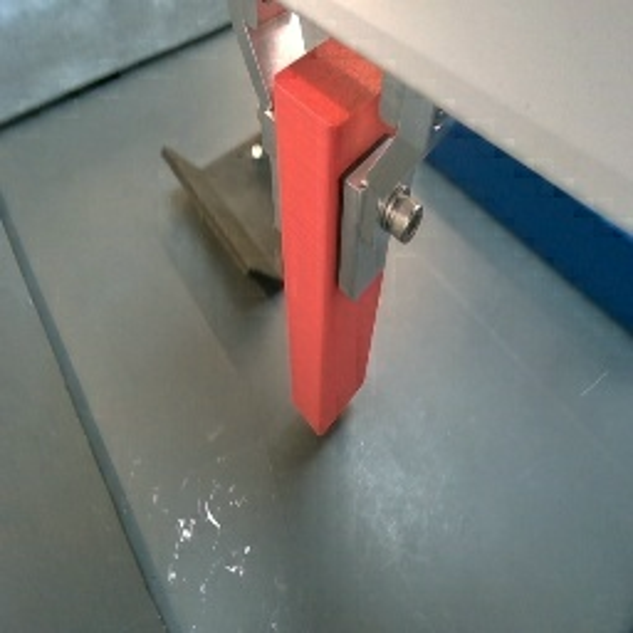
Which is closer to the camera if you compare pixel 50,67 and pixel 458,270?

pixel 458,270

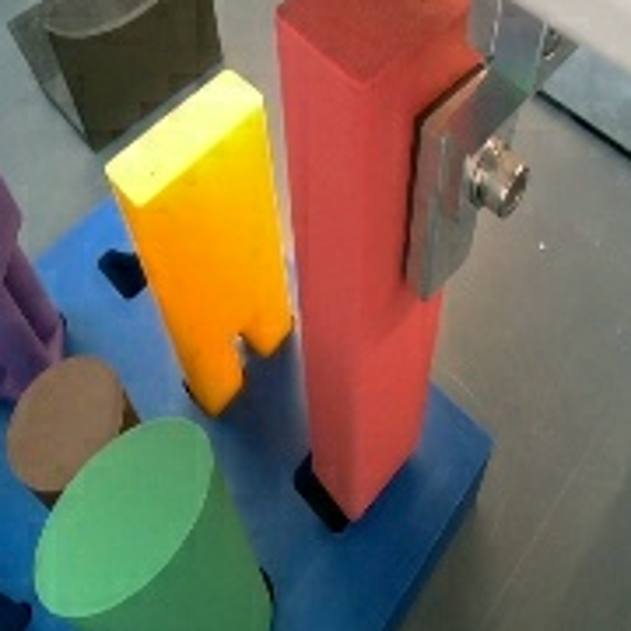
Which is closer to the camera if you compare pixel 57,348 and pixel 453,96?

pixel 453,96

